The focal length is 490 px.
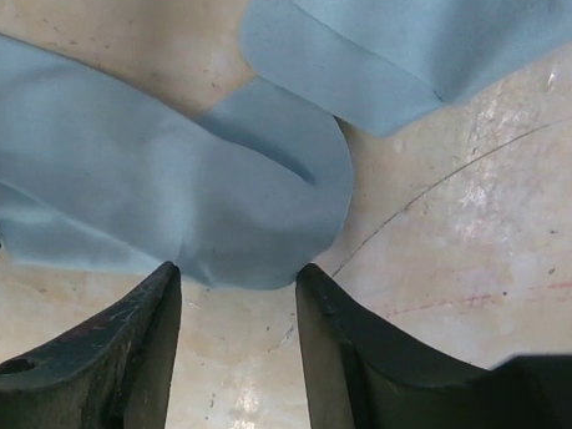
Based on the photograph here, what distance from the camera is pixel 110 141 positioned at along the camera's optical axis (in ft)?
0.50

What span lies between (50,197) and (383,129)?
0.11 m

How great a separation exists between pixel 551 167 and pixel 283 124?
77mm

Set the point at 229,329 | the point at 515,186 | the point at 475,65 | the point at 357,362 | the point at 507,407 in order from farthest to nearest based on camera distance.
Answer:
the point at 229,329 > the point at 515,186 > the point at 475,65 > the point at 357,362 > the point at 507,407

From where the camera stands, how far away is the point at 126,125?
15.1 cm

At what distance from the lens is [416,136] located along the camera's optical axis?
0.474 feet

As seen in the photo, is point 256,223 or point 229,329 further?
point 229,329

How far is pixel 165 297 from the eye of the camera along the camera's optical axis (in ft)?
0.40

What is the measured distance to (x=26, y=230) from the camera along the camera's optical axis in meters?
0.17

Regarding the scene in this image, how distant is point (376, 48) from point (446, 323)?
3.50 inches

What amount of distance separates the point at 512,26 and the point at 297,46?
0.06 m

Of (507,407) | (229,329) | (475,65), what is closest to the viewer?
(507,407)

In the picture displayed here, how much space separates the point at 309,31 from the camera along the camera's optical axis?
13.8 centimetres

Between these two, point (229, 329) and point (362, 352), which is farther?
point (229, 329)

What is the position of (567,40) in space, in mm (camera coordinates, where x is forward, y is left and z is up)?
(109, -61, 38)

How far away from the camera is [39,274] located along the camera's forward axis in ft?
0.58

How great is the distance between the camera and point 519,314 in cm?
15.7

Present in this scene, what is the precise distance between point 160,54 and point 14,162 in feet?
0.21

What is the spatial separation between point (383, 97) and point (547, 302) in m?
0.08

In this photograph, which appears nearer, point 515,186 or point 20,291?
point 515,186

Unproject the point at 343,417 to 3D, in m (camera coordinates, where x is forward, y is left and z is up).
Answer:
(0.083, -0.010, -0.034)

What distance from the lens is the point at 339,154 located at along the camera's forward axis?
0.15 metres

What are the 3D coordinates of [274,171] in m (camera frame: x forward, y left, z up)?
(0.148, 0.004, 0.013)
